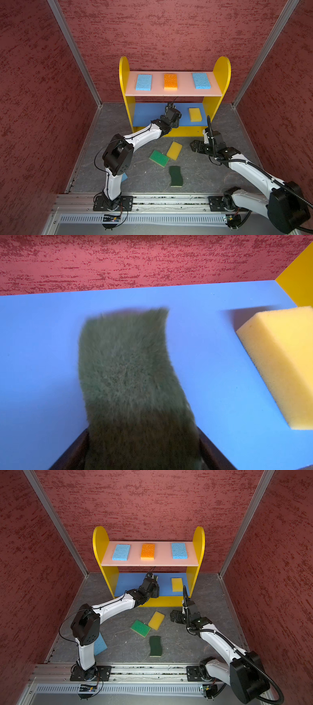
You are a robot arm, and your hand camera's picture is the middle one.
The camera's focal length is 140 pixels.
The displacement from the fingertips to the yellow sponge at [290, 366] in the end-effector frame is 12.4 cm right, 3.0 cm up and 3.6 cm forward.
